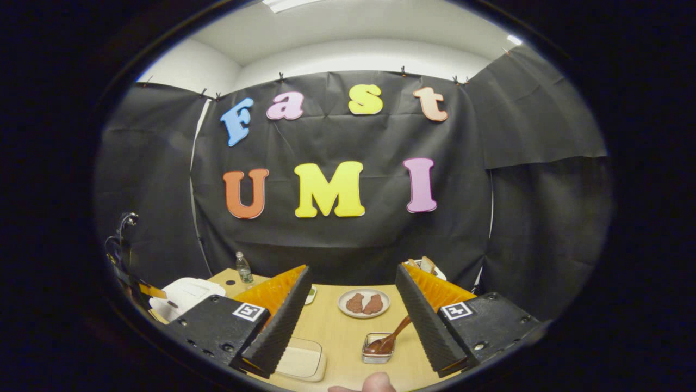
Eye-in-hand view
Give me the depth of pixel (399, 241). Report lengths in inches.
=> 33.4
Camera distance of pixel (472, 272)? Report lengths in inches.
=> 30.6
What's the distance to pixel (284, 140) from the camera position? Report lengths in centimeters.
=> 87.4
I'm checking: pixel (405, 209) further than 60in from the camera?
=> No
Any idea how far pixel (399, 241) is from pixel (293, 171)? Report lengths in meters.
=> 0.681
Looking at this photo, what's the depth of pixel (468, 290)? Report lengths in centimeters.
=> 77.4
